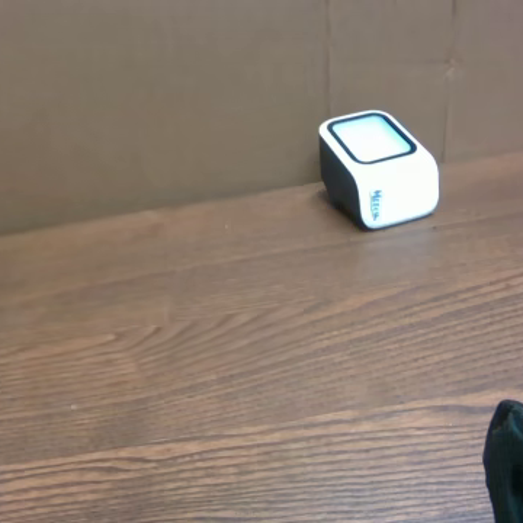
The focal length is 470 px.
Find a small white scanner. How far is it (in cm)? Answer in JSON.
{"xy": [379, 173], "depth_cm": 46.5}
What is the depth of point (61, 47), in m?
0.539
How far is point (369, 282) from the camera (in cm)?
41.2
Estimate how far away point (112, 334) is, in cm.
40.6
